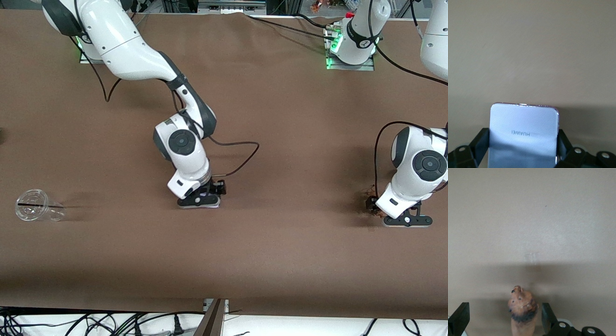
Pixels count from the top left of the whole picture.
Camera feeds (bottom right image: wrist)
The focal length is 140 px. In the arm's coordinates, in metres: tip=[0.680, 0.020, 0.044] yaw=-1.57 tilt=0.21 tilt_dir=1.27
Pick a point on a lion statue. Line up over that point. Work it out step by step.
Lion statue: pixel (522, 310)
Spot straight below the gripper: (515, 292)
Error right in the picture ≈ 0.021 m
Error up in the picture ≈ 0.001 m
Picture right, in the arm's axes = (cos(yaw), sin(yaw)) = (cos(-1.57), sin(-1.57)) = (0.001, -1.000)
Picture up, in the arm's axes = (-sin(yaw), cos(yaw)) = (1.000, 0.001)
Move = error right × picture right + error up × picture up = 0.021 × (0.001, -1.000) + 0.001 × (1.000, 0.001) = (0.001, -0.021) m
Goal = tip + move = (0.680, 0.020) + (0.001, -0.021) = (0.681, -0.001) m
Length of the move = √(0.001² + (-0.021)²) = 0.021 m
Lined up already (within 0.02 m)? 0.021 ≥ 0.02, so no
